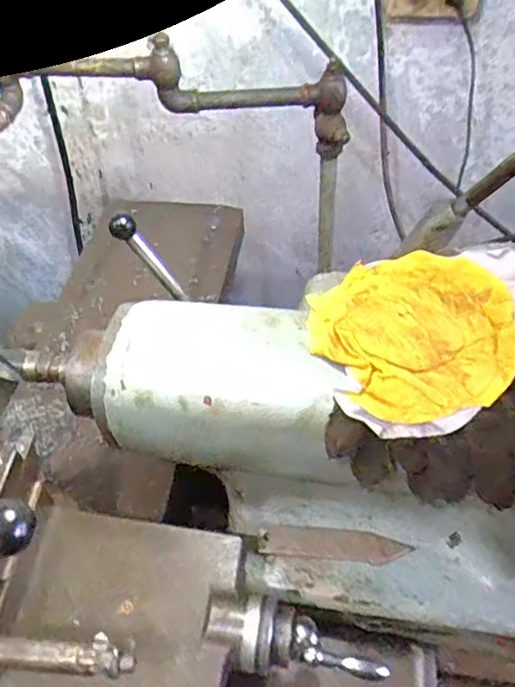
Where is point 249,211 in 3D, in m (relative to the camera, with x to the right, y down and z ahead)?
(-0.016, -0.262, 1.132)

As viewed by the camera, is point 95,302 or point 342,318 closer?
point 342,318

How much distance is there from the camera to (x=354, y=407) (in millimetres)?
405

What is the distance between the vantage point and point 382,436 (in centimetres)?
40.3

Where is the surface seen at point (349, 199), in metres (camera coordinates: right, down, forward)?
(0.172, -0.268, 1.072)

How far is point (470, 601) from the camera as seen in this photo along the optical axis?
1.669 ft

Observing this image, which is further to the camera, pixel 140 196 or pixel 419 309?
pixel 140 196

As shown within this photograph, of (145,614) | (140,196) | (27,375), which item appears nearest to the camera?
(145,614)

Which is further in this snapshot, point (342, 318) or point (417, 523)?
point (417, 523)

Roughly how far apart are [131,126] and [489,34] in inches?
23.36

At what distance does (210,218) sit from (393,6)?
14.75 inches

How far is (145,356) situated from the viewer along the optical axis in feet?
1.478

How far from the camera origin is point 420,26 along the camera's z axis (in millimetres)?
796

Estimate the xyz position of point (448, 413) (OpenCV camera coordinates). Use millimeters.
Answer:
(127, 47, 392)

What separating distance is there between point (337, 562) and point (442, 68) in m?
0.710

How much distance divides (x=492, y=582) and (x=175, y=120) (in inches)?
33.19

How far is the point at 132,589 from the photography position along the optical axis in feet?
1.503

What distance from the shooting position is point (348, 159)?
3.343 ft

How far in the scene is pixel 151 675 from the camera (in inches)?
16.47

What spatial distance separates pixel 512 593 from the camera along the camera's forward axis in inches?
19.64

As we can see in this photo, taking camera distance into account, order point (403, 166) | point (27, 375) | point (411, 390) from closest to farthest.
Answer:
point (411, 390)
point (27, 375)
point (403, 166)

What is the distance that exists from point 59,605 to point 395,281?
1.196 ft

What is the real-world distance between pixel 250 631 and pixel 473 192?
40.2cm
